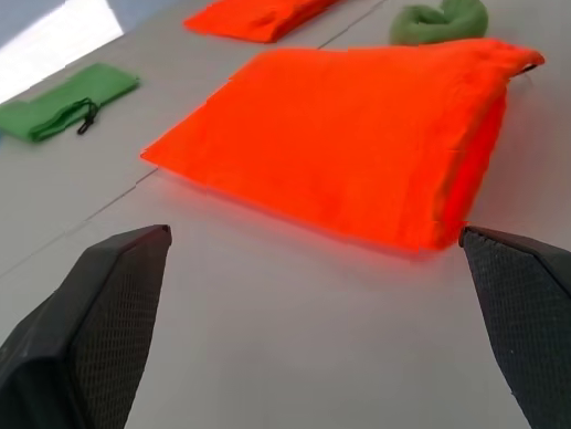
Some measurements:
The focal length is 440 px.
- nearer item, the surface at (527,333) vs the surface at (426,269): The surface at (527,333)
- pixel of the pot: Not in this picture
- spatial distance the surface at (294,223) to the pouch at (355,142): 5.0 centimeters
